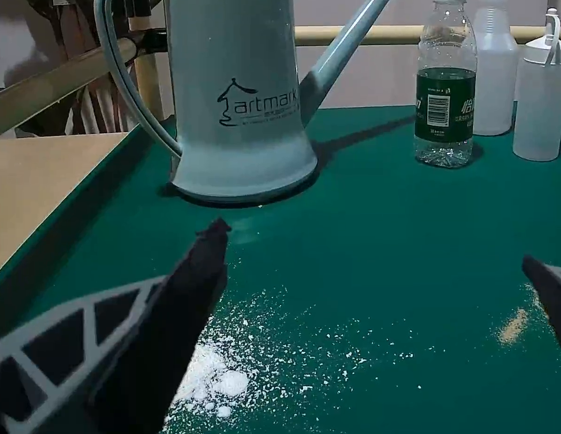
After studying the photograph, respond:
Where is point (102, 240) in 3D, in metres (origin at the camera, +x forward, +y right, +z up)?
(0.385, -0.141, -0.019)

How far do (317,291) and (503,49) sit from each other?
0.373 meters

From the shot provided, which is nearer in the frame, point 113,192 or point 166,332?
point 166,332

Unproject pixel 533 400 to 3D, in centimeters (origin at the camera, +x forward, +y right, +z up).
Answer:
(20.8, 12.0, -9.5)

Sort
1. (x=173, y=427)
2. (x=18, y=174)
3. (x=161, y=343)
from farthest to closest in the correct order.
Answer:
(x=18, y=174) → (x=173, y=427) → (x=161, y=343)

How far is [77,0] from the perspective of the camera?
121.4cm

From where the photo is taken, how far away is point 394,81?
1567mm

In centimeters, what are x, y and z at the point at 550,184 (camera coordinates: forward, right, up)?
(40.0, 25.9, 2.6)

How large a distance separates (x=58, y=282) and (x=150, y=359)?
11.13 inches

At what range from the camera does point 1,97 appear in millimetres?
326

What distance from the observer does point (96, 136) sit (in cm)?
68.9

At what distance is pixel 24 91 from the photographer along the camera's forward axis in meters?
0.352

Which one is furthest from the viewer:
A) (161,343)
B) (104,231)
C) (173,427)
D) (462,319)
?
(104,231)

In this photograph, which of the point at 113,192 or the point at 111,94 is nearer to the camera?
the point at 113,192

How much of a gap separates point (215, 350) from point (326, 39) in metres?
0.464

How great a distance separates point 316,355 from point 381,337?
0.038m

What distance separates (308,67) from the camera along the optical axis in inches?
63.19

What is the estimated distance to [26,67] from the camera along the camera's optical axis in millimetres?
1446

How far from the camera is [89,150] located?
636 mm

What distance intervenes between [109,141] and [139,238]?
0.338 meters

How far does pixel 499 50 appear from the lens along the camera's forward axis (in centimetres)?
47.0

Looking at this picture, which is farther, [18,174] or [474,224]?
[18,174]

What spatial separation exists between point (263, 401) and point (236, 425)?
0.018m
